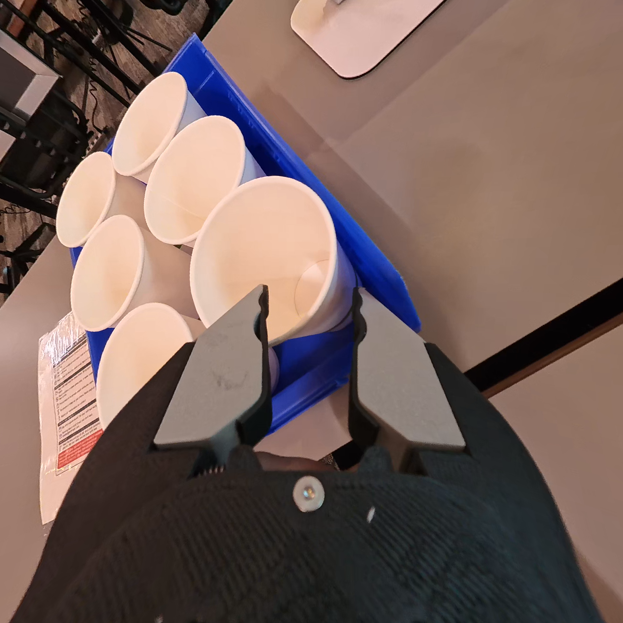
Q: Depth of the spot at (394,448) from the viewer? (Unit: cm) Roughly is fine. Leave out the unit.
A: 6
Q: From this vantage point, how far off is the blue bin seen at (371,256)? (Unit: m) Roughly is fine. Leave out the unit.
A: 0.12
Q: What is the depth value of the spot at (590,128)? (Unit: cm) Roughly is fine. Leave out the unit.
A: 18
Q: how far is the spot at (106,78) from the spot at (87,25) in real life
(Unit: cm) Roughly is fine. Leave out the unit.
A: 71
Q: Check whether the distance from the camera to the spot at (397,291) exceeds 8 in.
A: nope
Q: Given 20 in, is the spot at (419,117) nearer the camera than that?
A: yep
